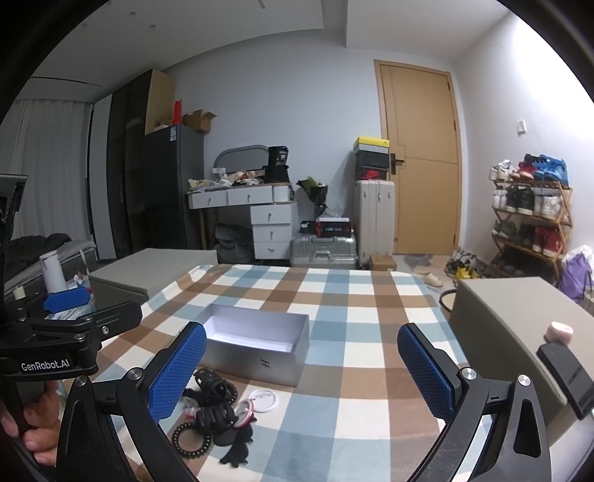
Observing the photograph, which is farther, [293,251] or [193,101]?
[193,101]

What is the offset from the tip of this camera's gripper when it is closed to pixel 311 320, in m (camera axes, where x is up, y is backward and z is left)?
(-0.089, -0.314, -0.015)

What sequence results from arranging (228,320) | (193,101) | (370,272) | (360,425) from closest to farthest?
(360,425), (228,320), (370,272), (193,101)

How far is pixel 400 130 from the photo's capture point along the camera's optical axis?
1.884 m

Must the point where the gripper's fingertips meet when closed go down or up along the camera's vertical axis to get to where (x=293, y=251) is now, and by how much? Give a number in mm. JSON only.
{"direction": "up", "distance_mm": 78}

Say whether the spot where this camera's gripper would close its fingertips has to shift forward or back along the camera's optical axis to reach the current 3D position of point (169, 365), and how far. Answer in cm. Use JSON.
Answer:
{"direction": "back", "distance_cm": 5.9}

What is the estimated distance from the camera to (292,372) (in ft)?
0.891

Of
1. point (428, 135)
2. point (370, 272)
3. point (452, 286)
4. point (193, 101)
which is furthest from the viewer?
point (193, 101)

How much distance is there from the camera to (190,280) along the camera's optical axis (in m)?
0.628

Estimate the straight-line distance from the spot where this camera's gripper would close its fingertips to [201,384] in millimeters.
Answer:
196

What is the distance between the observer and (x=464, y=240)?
2.066 m

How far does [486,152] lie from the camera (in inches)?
57.25

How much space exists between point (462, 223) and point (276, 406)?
2.571 metres

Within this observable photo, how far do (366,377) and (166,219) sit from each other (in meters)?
2.240

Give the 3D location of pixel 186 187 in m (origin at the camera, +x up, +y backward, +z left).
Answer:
(0.666, -1.906, 1.111)

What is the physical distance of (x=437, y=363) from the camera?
0.228 feet

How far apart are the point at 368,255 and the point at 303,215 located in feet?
2.528

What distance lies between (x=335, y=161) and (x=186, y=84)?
211.5 centimetres

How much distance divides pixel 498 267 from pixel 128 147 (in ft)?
11.998

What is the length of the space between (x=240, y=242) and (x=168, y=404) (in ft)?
6.975

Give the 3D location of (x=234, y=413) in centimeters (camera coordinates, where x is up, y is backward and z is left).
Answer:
(-17.3, -20.2, 7.6)

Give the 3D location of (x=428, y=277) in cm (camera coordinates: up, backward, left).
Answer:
(-14.2, -149.3, -91.0)

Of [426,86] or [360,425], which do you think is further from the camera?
[426,86]

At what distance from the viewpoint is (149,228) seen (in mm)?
1993

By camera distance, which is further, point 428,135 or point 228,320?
point 428,135

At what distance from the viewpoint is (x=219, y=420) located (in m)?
0.183

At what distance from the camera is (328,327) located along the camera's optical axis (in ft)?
1.370
